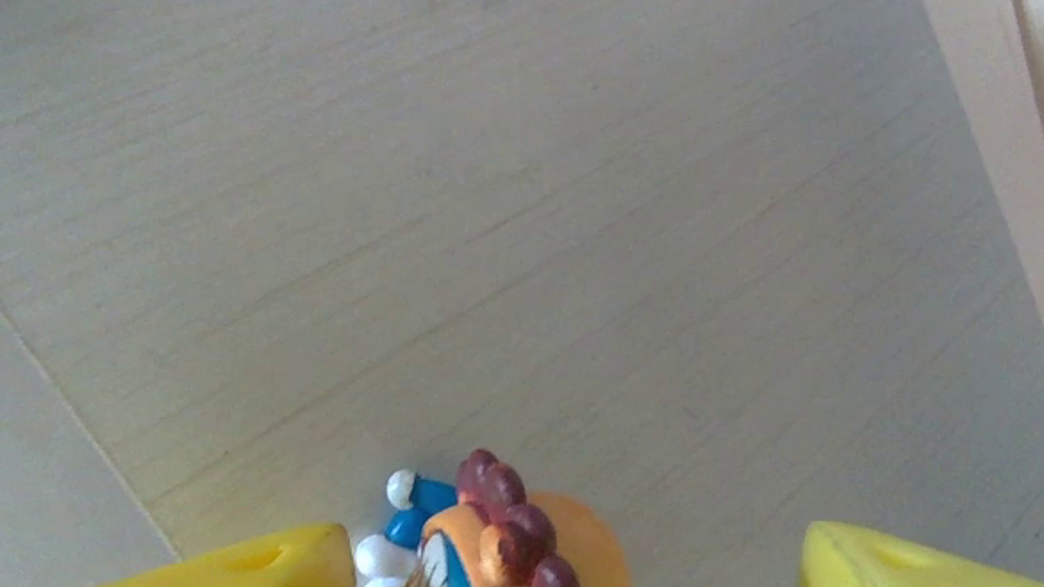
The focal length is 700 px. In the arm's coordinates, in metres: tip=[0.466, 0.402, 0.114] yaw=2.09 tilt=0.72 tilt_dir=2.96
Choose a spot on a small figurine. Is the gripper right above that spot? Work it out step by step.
Small figurine: pixel (505, 578)
Spot straight below the gripper: (496, 514)
Error right in the image ~ -0.016 m
Error up in the image ~ 0.004 m
Image right, in the arm's axes = (cos(yaw), sin(yaw)) = (cos(2.09), sin(2.09)) = (-0.496, 0.868)
Image up, in the arm's axes = (-sin(yaw), cos(yaw)) = (-0.868, -0.496)
Move = error right * image right + error up * image up = -0.016 * (-0.496, 0.868) + 0.004 * (-0.868, -0.496) = (0.004, -0.016) m
Target = tip + move = (0.466, 0.402) + (0.004, -0.016) = (0.470, 0.386) m
Distance to move = sqrt(0.004**2 + (-0.016)**2) = 0.016 m
Lined up (within 0.02 m)? 0.016 < 0.02, so yes
